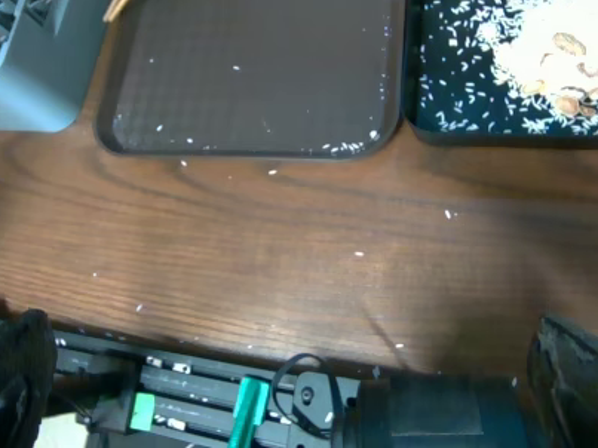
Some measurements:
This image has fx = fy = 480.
What is the separation between the fingertips and the black tray at (257,63) (cm)?
Answer:
39.5 centimeters.
